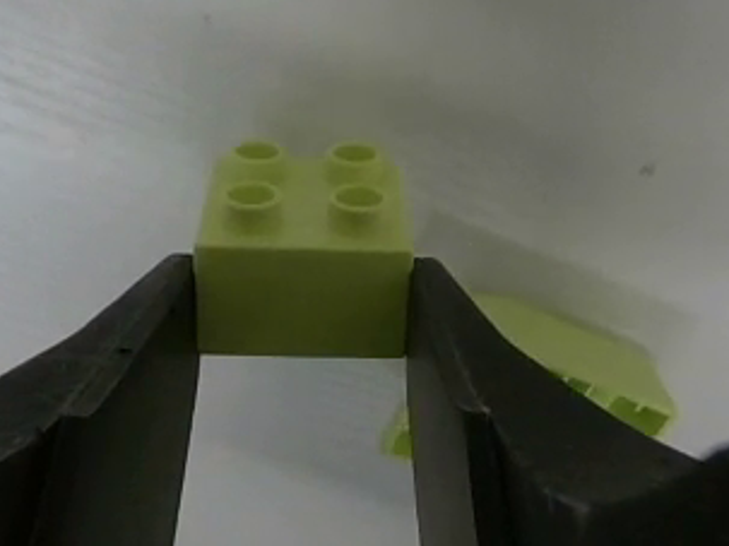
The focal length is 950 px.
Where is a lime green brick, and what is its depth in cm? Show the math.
Location: (304, 248)
Edges: (196, 248), (412, 248)
Span in the image = 412 - 196 = 216 px
Real span ≈ 3.1 cm
Depth = focal length · real span / span in the image = 950 · 3.1 / 216 = 13.6 cm
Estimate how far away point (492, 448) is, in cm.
7.6
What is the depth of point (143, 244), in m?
0.183
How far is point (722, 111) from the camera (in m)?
0.176
